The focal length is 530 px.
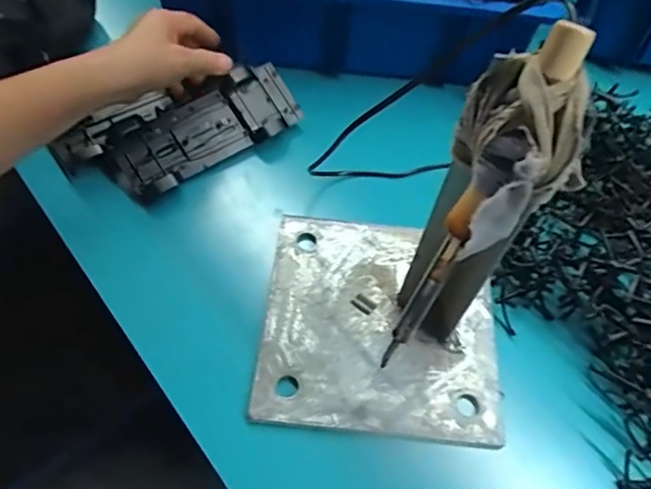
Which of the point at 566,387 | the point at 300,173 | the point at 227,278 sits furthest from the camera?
the point at 300,173

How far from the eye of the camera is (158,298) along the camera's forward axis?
480 mm

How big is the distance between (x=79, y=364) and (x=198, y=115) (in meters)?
0.452

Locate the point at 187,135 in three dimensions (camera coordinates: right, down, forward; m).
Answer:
(-0.139, -0.111, 0.539)

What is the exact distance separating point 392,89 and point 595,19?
10.50 inches

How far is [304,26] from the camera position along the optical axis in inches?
23.44

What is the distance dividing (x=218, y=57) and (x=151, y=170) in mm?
128

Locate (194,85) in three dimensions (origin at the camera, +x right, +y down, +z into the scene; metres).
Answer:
(-0.136, -0.165, 0.555)

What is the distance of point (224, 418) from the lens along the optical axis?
41.2 centimetres

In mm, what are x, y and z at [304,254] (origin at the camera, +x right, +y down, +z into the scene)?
(-20, 9, 493)

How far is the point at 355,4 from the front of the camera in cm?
55.5

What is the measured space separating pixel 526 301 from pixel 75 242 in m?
0.413

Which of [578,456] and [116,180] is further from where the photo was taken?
[116,180]

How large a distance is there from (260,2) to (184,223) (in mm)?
250

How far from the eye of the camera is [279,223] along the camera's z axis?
50.7cm

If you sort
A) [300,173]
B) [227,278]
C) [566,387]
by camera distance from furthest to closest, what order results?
[300,173] → [227,278] → [566,387]

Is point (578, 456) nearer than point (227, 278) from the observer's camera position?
Yes

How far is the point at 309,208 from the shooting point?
56.3cm

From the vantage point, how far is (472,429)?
1.339 ft

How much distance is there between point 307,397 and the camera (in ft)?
1.367

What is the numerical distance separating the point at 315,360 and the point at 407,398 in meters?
0.079

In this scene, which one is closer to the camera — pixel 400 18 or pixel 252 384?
pixel 252 384

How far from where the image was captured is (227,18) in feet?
1.926
